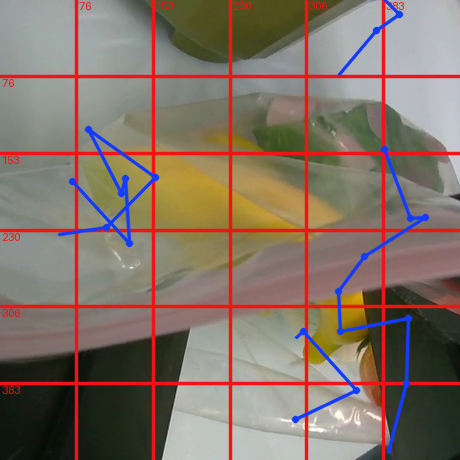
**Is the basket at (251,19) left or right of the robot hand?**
Left.

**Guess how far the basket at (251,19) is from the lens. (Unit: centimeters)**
18.8 centimeters.

